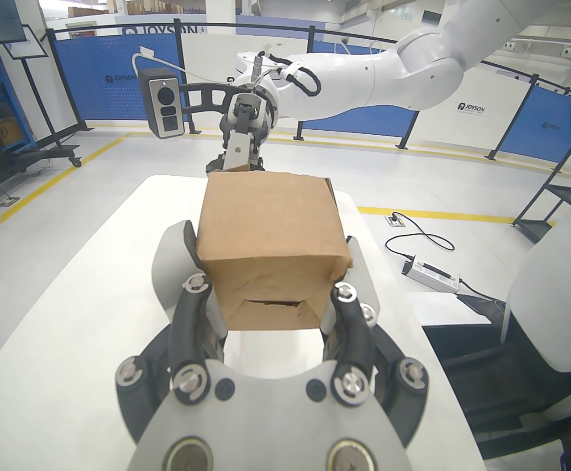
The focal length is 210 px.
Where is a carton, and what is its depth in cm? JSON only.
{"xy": [267, 213], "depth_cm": 11.8}
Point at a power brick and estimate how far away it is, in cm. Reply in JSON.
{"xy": [431, 272], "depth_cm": 115.0}
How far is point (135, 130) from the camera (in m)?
2.795
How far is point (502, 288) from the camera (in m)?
1.180
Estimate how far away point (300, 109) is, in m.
0.320
